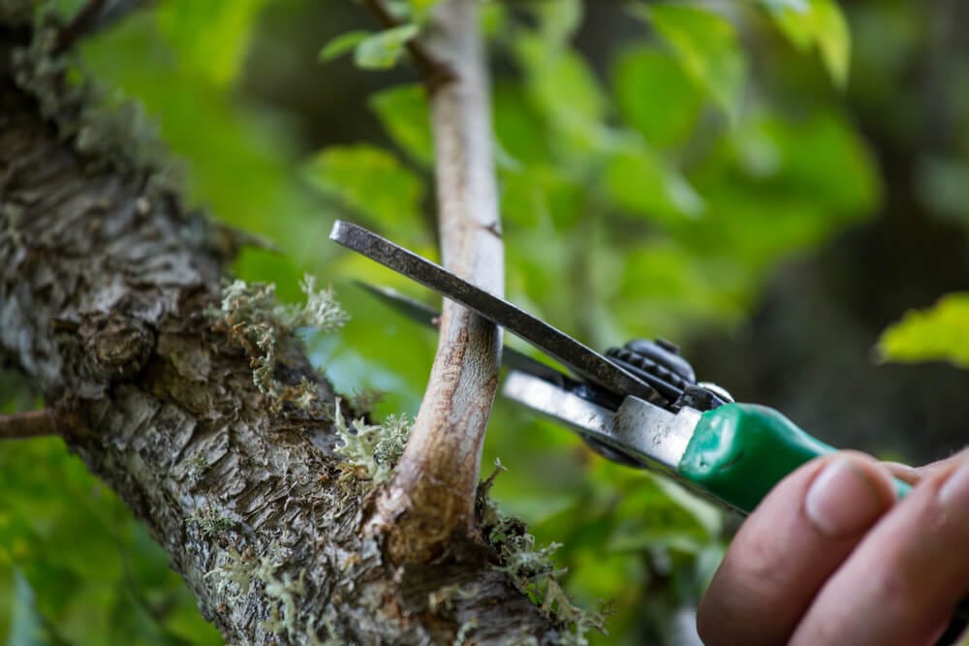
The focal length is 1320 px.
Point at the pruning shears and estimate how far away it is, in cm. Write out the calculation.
Position in the image: (620, 394)
Edges: (329, 234), (906, 491)
Apparent size = √((906 - 329)² + (491 - 234)²) = 632 px
Actual size ≈ 10.8 cm
Distance = focal length · actual size / apparent size = 1320 · 10.8 / 632 = 22.6 cm
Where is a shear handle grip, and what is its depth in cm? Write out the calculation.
Position in the image: (748, 454)
Edges: (684, 454), (909, 487)
Apparent size = √((909 - 684)² + (487 - 454)²) = 227 px
Actual size ≈ 3.6 cm
Distance = focal length · actual size / apparent size = 1320 · 3.6 / 227 = 20.9 cm
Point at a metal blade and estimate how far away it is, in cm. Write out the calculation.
Position in the image: (495, 310)
Edges: (335, 223), (664, 403)
Apparent size = √((664 - 335)² + (403 - 223)²) = 375 px
Actual size ≈ 6.3 cm
Distance = focal length · actual size / apparent size = 1320 · 6.3 / 375 = 22.2 cm
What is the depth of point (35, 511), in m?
0.310
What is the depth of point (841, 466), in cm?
20.2
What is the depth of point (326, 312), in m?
0.257
